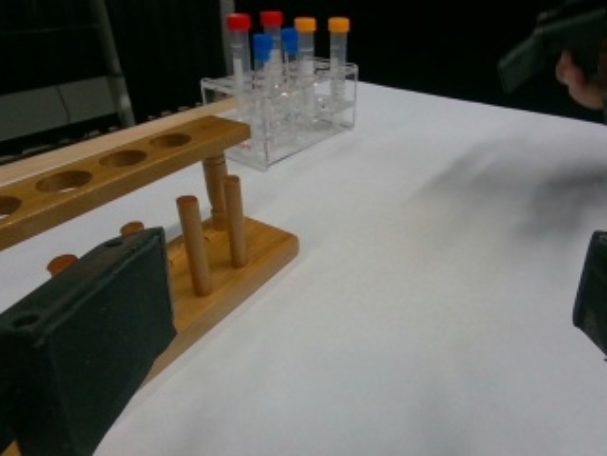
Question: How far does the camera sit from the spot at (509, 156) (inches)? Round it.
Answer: 16

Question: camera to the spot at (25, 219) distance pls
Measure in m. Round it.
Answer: 0.17

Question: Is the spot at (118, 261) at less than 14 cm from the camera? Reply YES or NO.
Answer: YES

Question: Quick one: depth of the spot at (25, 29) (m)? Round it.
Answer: 1.54

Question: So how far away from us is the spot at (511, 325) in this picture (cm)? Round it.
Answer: 22

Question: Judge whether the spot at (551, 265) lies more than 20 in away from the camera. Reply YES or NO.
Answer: NO

